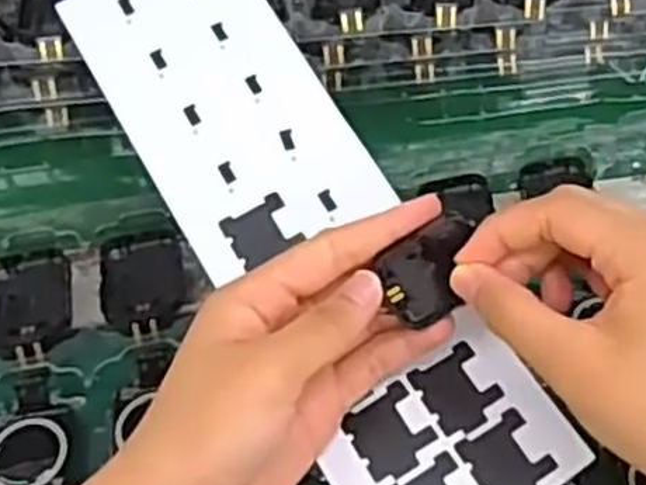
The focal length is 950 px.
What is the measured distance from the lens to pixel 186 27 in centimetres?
44.4

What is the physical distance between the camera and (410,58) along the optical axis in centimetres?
47.5

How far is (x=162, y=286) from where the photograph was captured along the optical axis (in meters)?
0.415

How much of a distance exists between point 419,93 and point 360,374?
0.574ft

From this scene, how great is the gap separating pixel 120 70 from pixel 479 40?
0.586 ft

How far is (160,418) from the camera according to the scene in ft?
1.062

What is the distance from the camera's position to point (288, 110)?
428 millimetres

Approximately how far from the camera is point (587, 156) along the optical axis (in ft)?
1.410

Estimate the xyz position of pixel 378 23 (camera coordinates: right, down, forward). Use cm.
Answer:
(2.7, -10.9, 46.1)

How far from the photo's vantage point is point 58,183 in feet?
1.620

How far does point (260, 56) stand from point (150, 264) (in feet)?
0.344

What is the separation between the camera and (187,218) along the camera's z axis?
1.342 feet

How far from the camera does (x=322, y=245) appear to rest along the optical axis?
0.344m

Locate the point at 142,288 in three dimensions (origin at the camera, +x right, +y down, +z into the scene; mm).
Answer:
(-74, 18, 414)

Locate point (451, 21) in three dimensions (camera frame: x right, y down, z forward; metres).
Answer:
(0.063, -0.109, 0.457)

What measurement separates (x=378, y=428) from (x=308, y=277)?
6.6 cm
